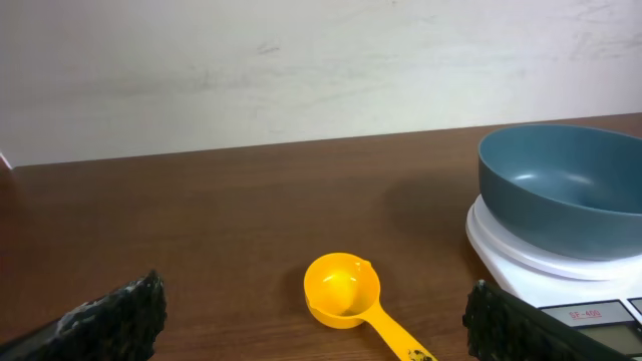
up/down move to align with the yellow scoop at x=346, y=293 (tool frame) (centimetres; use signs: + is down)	+14.9
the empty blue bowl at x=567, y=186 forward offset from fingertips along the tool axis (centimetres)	24.5
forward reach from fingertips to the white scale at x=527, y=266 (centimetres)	15.4
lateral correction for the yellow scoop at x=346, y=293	right
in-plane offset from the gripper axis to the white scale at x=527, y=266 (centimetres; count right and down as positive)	[+18.3, +12.2]
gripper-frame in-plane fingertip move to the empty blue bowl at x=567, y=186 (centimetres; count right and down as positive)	[+27.0, +8.8]
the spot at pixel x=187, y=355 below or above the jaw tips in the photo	below
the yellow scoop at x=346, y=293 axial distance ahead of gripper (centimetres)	15.0
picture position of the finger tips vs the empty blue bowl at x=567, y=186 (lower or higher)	lower
